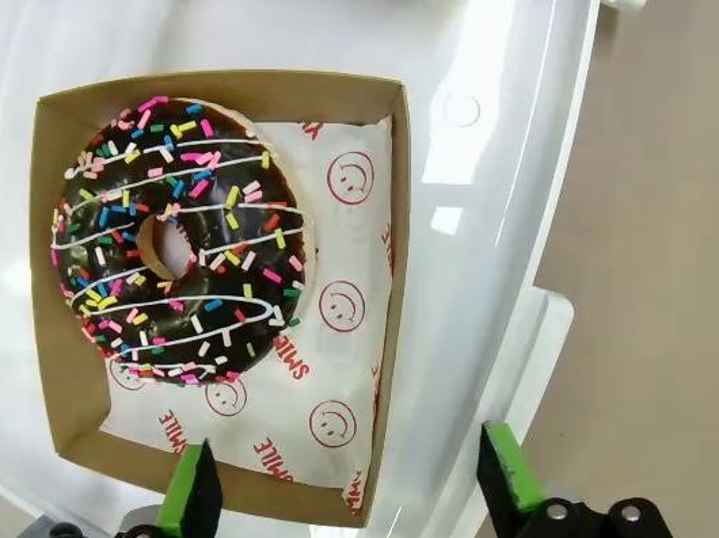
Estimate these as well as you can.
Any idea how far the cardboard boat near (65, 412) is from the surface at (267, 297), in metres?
It comes to 0.110 metres.
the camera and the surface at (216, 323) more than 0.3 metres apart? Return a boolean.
false
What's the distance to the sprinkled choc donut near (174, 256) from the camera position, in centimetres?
Looks like 16.1 centimetres.
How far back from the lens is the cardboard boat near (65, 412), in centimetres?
The camera is 16.8 centimetres from the cardboard boat near (65, 412).
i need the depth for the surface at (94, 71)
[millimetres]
Around 165 millimetres.
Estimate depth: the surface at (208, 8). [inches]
Looks like 6.2 inches.
